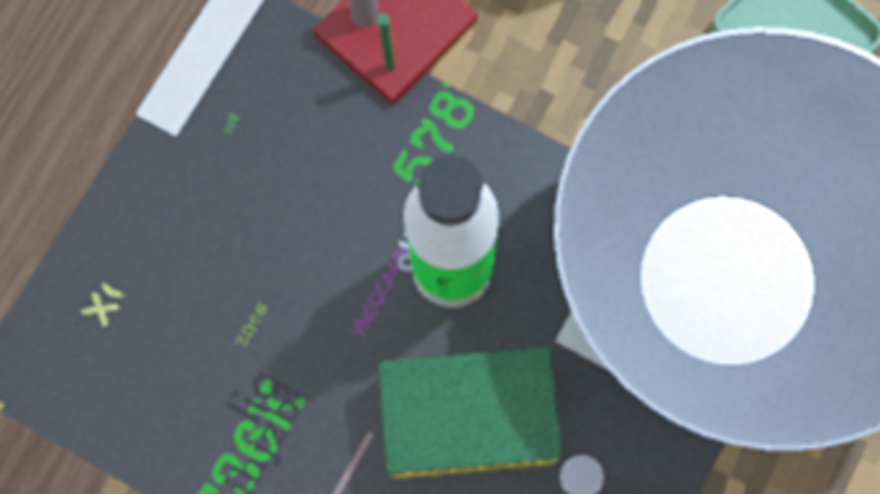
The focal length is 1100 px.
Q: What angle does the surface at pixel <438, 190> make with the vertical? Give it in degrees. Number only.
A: 90
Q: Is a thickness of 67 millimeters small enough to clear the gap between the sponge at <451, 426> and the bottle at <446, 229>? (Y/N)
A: N
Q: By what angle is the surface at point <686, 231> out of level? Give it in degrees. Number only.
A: 0
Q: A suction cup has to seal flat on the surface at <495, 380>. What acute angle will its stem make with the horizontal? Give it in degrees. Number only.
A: 90
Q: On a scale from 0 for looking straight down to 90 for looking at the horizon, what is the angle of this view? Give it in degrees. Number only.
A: 16
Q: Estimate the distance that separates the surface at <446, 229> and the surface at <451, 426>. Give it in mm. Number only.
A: 121
